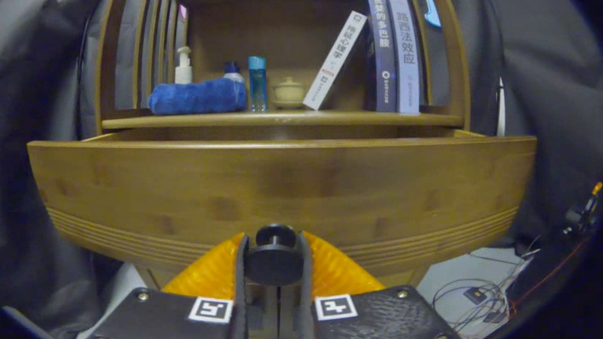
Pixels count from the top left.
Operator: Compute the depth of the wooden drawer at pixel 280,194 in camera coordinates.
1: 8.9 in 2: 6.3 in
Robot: 2: 6.3 in
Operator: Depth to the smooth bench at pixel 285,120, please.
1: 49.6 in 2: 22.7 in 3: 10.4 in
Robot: 3: 10.4 in
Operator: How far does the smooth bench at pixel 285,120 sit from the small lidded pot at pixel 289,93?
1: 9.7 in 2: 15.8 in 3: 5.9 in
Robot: 1: 9.7 in
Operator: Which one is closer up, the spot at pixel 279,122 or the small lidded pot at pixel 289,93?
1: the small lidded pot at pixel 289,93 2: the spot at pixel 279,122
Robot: 2: the spot at pixel 279,122
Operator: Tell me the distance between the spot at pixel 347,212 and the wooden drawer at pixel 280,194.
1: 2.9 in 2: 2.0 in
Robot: 2: 2.0 in
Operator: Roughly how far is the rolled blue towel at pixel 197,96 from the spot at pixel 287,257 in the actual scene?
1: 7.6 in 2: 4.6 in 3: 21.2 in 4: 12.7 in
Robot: 4: 12.7 in
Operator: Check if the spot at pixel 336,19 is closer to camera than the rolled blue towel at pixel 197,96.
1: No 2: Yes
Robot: 1: No
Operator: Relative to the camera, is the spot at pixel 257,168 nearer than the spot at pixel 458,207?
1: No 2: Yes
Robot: 2: Yes
